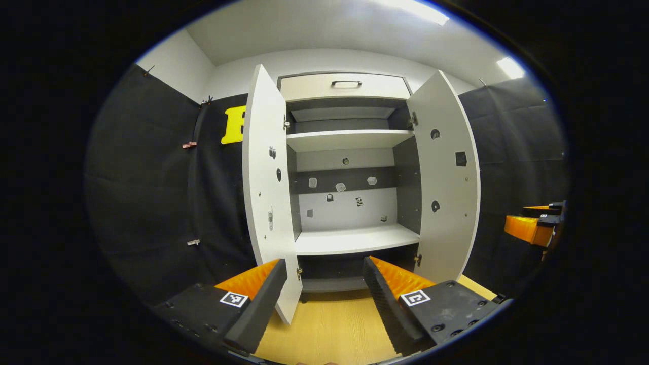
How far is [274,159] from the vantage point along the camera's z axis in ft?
1.347

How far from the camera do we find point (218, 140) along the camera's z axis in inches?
32.05

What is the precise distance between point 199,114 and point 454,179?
1392 mm

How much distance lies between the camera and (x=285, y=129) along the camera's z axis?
533 mm

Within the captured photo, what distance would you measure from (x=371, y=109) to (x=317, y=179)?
1.545 ft

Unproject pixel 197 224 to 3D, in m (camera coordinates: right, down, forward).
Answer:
(-0.787, 0.277, 0.757)

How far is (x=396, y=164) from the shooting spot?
75.8 centimetres

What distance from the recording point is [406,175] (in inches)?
25.53

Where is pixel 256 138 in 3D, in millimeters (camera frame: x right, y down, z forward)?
(-139, -110, 302)

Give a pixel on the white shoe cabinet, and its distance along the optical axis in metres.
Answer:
(350,139), 0.601 metres

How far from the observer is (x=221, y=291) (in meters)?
0.066

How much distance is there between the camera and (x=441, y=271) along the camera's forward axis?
330mm

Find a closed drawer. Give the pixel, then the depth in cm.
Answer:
(345, 85), 50.2 cm

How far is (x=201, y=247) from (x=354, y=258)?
946 mm

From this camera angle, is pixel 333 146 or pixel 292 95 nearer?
pixel 292 95

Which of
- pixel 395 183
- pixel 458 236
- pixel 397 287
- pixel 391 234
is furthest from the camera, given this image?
pixel 395 183

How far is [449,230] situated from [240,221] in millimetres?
957

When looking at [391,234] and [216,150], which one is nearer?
[391,234]

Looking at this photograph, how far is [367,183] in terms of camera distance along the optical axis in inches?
31.45
